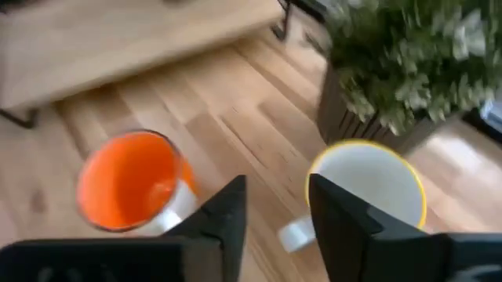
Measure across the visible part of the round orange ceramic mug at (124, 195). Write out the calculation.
Real span ≈ 8.4 cm
Edge pixels: (90, 222), (180, 154)
Apparent span = √((180 - 90)² + (222 - 154)²) = 113 px
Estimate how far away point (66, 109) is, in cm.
37.2
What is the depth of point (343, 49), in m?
0.18
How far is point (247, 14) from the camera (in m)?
0.37
